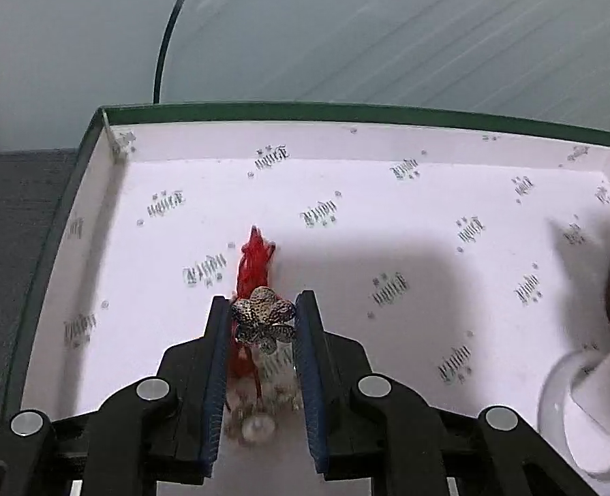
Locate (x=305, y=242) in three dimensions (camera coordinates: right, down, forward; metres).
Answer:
(0.000, -0.002, 0.186)

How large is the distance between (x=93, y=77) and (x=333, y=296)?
7.79 inches

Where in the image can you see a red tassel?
(253, 270)

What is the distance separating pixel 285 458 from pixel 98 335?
8.5cm

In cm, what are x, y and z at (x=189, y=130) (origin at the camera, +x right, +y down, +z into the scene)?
(-5.6, -5.7, 19.2)

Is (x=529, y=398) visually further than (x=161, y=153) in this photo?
No

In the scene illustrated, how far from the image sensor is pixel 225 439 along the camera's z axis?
0.134 meters

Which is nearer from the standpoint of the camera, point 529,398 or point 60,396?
point 60,396

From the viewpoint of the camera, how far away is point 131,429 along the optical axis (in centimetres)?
6.4

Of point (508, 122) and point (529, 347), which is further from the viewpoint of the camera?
point (508, 122)

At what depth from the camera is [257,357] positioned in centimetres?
15.0

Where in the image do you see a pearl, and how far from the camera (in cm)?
(260,430), 13.2 cm

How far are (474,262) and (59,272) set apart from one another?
0.180 metres

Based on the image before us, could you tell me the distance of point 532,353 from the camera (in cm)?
16.5

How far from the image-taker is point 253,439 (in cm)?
13.2

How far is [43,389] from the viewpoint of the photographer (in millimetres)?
116

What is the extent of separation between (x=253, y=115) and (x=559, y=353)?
7.32 inches

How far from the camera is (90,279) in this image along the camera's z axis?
159 mm

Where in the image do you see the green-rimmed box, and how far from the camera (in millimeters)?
(96, 151), 170 millimeters

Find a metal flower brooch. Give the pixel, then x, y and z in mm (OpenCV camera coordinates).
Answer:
(263, 319), at (-12, 22, 127)

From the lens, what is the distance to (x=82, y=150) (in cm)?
16.0
